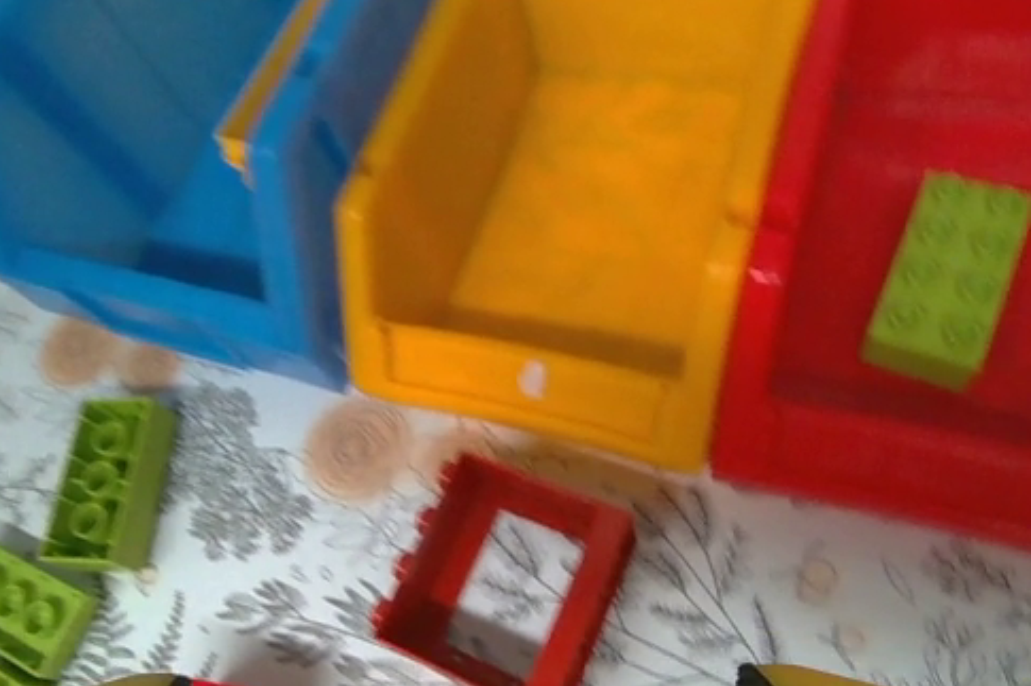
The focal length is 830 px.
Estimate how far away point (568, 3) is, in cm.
31.4
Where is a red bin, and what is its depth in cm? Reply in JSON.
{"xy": [915, 461], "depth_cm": 21.7}
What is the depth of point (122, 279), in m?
0.298
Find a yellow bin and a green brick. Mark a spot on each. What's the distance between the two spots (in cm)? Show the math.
Yellow bin: at (524, 366), depth ≈ 25.6 cm
Green brick: at (949, 277), depth ≈ 25.3 cm
Offset in the image plane ≈ 13.4 cm
Depth offset = 25.6 - 25.3 = 0.3 cm
Distance = sqrt(offset in the image plane^2 + depth offset^2) = sqrt(13.4^2 + 0.3^2) = 13.4 cm
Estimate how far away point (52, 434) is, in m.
0.349
